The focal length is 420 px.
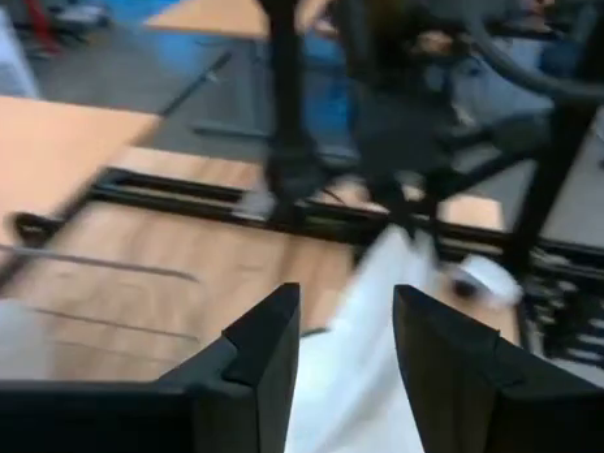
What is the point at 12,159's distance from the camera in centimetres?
91.7

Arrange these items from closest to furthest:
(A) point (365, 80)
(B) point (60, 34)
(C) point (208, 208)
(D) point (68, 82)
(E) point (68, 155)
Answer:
(A) point (365, 80) < (C) point (208, 208) < (E) point (68, 155) < (D) point (68, 82) < (B) point (60, 34)

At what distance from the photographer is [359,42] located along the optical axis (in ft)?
0.911

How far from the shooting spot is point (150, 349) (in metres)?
0.541

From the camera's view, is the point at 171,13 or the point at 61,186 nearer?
the point at 61,186

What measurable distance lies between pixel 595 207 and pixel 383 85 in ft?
7.544

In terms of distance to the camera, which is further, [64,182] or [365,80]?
[64,182]

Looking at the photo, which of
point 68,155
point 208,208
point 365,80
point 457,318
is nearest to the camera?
point 457,318

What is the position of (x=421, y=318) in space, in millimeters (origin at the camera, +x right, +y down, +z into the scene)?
(24, 18, 83)

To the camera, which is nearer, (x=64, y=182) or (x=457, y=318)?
(x=457, y=318)

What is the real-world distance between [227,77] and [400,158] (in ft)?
10.748

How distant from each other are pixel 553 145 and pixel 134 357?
0.575 meters

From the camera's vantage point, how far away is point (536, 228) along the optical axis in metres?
0.563

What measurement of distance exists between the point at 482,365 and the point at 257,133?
2665 millimetres

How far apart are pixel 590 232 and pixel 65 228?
7.005 feet

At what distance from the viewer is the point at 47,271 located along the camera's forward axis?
0.650m

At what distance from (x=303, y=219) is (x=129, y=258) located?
286mm

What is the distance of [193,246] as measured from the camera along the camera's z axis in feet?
2.265

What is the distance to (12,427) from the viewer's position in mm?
35

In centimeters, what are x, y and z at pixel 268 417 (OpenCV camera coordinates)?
(-0.5, 3.0, 6.6)

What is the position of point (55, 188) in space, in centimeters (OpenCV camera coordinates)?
(-48.7, -7.6, 83.5)

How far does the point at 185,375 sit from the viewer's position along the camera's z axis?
6.1 centimetres

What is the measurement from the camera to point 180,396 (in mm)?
35
